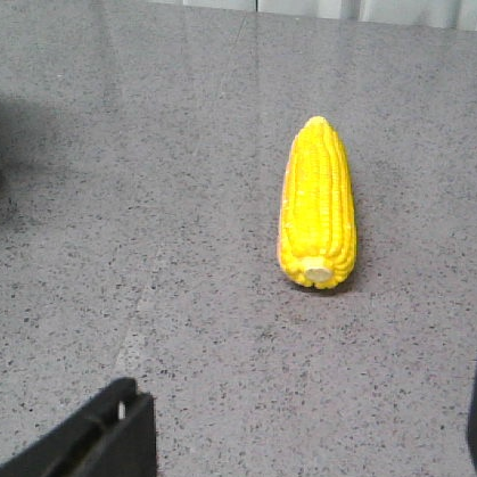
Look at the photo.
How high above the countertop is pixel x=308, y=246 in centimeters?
3.9
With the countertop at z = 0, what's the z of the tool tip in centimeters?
17.2
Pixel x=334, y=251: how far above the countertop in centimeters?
3.8
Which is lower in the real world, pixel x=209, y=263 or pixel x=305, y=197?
pixel x=209, y=263
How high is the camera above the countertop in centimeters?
27.7
